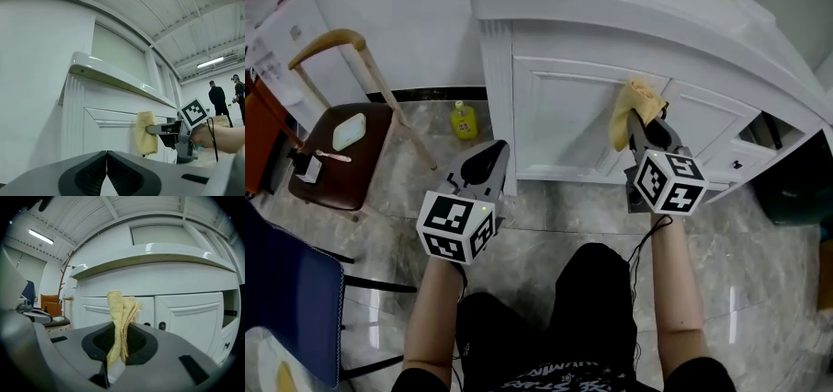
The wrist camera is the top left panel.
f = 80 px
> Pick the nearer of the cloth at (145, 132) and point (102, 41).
The cloth at (145, 132).
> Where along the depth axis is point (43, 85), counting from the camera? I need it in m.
Approx. 0.492 m.
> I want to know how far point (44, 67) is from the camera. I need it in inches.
Approx. 20.6 in.
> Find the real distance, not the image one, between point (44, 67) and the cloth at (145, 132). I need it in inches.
Approx. 34.6 in.
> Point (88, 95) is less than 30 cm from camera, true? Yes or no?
Yes.
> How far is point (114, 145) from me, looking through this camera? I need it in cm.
Approx. 24.5 cm.
